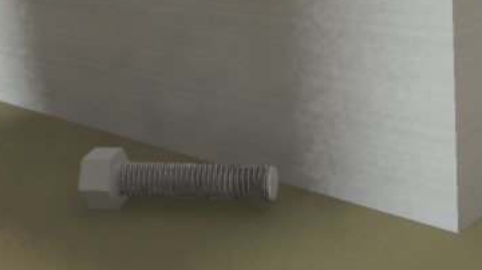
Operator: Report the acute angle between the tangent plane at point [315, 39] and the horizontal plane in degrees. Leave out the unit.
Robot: 90
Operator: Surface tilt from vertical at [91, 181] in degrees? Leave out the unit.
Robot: 30
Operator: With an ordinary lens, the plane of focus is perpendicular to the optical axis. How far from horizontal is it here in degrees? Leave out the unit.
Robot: 71
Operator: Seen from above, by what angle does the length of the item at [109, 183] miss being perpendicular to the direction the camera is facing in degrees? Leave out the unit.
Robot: 15
